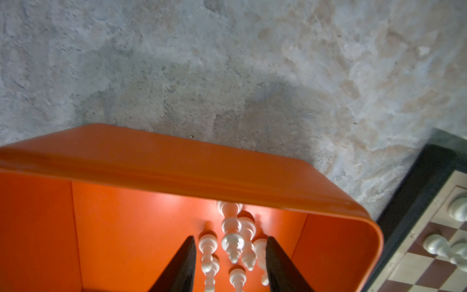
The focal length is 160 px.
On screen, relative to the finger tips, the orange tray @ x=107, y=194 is higher.
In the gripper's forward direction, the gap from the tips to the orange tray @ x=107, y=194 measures 3.5 centimeters.
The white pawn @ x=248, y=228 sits 3.7 centimeters from the gripper's fingertips.
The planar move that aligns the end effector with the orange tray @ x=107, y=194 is 9.0 centimeters left and 0.6 centimeters up.
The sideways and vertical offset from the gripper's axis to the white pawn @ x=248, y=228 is 1.5 centimeters right and 2.0 centimeters down.
